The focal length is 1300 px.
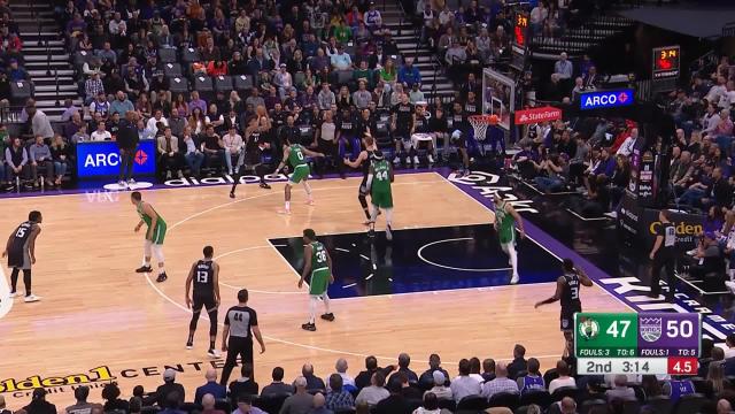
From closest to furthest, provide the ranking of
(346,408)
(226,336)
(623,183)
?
(346,408) → (226,336) → (623,183)

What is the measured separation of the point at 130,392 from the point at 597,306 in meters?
8.44

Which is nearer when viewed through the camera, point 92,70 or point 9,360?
point 9,360

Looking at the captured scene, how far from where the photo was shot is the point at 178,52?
35906 millimetres

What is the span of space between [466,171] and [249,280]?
32.8ft

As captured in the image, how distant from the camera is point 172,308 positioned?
882 inches

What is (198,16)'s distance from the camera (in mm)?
36969

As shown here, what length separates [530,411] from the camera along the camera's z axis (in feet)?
49.4

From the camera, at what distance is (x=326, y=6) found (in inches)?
1533

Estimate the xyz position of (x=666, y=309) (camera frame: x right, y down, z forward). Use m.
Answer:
(5.14, 1.77, 22.39)

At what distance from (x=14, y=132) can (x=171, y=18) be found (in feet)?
22.2

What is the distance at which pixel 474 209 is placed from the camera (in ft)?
95.6

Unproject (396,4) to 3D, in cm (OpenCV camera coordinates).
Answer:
(94, -654, 4203)

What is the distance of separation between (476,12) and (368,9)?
3.34 metres

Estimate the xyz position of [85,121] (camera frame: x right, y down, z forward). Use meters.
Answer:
(-7.06, -2.14, 32.62)

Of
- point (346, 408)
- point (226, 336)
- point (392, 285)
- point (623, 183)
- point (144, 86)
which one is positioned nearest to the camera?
point (346, 408)

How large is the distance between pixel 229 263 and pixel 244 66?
11.9 m

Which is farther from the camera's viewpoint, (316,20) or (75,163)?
(316,20)

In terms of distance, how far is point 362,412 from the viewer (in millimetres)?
14531

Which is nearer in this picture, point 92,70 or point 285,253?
point 285,253

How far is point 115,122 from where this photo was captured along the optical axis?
3225 centimetres

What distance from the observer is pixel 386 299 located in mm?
23125

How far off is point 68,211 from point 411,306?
378 inches
